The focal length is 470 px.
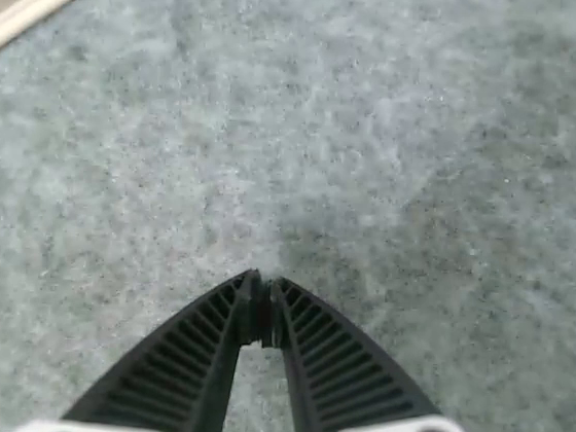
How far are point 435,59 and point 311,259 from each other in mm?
72

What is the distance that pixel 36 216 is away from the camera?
5.75 inches

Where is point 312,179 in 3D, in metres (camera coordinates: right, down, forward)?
(0.007, -0.011, 0.141)

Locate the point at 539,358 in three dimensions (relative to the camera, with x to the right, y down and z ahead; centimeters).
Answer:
(7.1, 4.0, 13.3)

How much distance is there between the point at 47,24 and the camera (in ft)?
0.494

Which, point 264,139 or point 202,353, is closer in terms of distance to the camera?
point 202,353

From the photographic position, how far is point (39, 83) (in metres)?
0.149

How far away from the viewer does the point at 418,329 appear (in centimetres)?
13.6

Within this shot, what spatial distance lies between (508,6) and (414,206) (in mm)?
68

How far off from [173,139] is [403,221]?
0.075 meters

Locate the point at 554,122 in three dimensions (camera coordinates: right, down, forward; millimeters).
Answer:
(79, -28, 139)

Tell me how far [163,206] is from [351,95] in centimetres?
6.7

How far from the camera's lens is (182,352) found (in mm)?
97

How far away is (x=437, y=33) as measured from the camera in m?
0.143

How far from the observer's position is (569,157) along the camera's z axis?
0.138m

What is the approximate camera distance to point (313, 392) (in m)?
0.088

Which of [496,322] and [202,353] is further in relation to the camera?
[496,322]

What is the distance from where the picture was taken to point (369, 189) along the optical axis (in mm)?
140

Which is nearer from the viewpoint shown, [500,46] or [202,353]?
[202,353]

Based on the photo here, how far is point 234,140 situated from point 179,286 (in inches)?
1.87

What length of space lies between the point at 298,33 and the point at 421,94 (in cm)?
4.2
